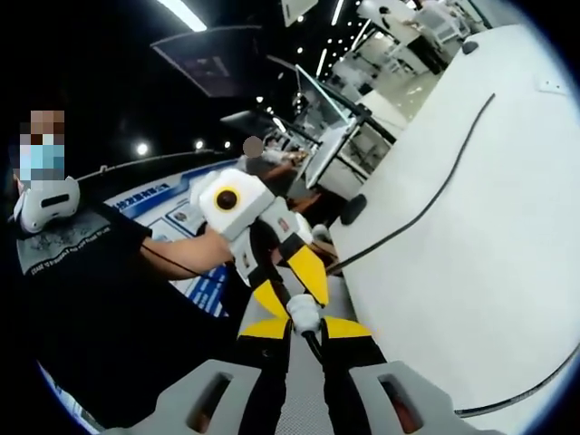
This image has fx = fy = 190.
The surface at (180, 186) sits 7 ft from the camera.
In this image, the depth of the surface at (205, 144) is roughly 10 ft.
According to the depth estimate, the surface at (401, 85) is 10 ft from the camera.
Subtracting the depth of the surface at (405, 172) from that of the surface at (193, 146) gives 8 ft.
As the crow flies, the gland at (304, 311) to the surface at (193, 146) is 12 ft.
